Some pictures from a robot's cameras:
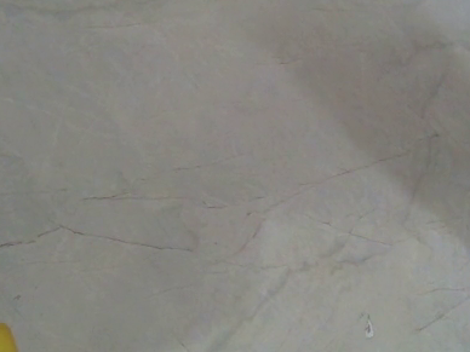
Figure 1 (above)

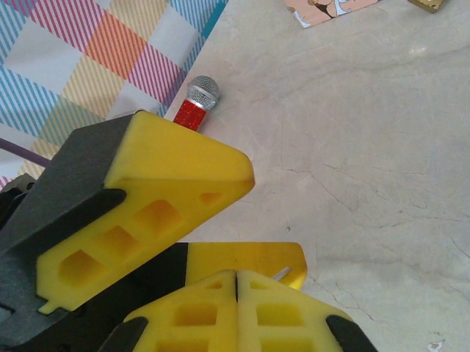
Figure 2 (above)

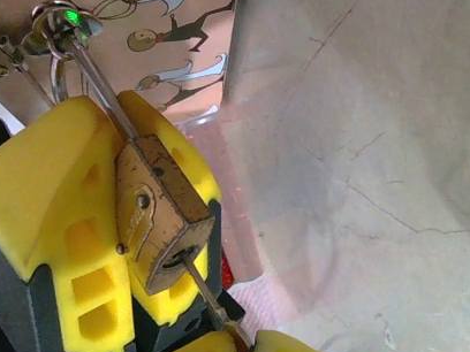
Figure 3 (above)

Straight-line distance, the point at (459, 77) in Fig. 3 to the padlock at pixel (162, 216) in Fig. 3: 6.2 cm.
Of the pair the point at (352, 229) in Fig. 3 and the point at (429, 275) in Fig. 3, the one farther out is the point at (352, 229) in Fig. 3.
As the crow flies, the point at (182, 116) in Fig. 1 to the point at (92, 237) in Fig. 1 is 8.2 cm.
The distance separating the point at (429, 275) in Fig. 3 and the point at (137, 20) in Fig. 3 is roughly 10.9 cm.
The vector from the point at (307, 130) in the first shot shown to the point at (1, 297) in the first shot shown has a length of 18.6 cm.
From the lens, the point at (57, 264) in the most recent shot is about 9.5 cm away.
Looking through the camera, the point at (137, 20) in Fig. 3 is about 14.0 cm away.
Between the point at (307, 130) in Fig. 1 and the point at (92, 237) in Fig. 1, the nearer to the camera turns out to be the point at (92, 237) in Fig. 1.
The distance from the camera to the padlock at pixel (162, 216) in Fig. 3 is 9.6 cm.
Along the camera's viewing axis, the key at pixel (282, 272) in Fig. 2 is 11.5 cm out.
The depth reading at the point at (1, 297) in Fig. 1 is 18.9 cm.
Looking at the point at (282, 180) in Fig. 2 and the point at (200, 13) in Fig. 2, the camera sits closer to the point at (282, 180) in Fig. 2.
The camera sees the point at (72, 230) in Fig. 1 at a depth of 21.0 cm.
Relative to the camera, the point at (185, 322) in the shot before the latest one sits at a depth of 7.3 cm.
